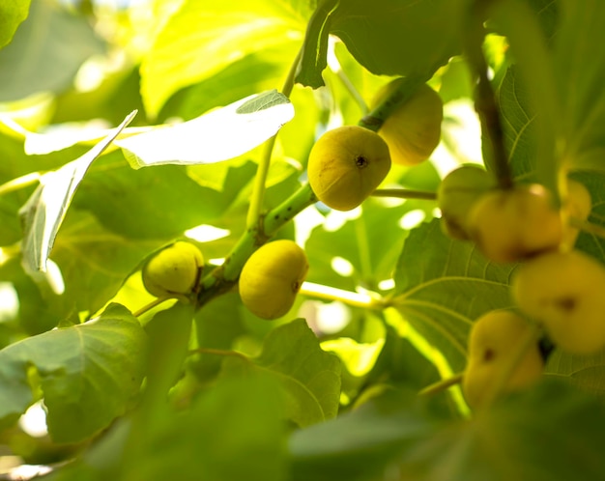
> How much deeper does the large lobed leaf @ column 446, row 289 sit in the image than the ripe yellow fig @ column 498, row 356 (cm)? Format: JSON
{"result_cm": 18.4}
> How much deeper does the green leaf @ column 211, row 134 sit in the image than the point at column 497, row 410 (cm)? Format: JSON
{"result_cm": 11.1}
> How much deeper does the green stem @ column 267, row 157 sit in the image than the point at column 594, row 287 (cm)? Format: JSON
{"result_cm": 20.6}
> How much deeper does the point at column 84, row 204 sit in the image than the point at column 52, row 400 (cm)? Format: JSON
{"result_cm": 17.6}
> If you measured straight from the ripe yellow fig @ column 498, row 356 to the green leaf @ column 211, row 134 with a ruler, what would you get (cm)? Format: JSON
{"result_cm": 18.2}
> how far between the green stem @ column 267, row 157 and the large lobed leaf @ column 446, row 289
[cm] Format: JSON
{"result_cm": 12.9}
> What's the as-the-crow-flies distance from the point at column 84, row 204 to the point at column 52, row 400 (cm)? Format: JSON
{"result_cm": 20.4}
